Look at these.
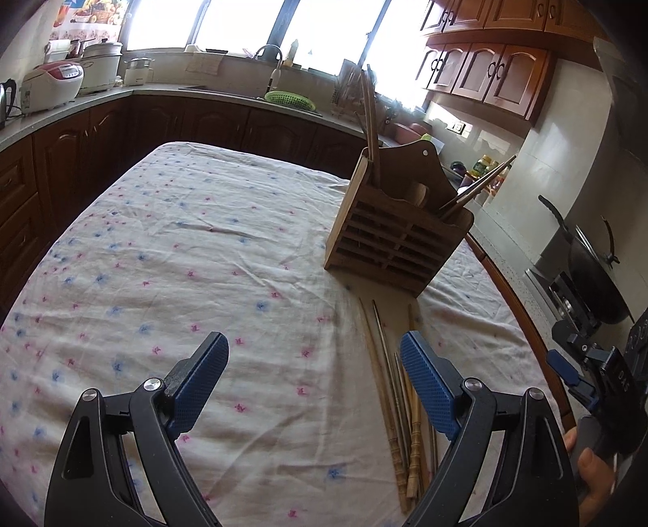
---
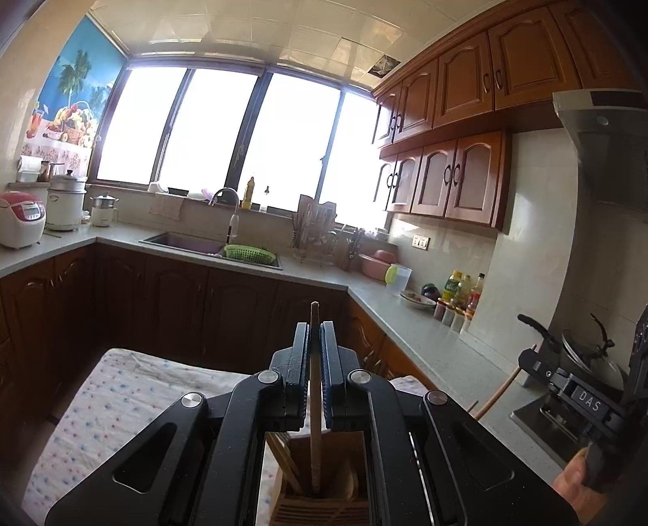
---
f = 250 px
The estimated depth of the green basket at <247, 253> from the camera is 1268 mm.
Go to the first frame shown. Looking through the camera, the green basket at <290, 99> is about 1105 mm away.
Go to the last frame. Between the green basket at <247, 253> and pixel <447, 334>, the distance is 1022 mm.
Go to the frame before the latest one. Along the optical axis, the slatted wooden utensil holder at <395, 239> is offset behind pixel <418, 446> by 112 mm.
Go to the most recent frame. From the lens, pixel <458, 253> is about 1221 mm away.
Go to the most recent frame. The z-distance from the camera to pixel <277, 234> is 1677 mm.
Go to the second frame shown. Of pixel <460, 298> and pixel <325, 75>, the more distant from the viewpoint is pixel <325, 75>.
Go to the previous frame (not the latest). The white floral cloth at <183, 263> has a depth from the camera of 230 mm.
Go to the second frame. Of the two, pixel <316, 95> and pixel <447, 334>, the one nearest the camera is pixel <447, 334>.
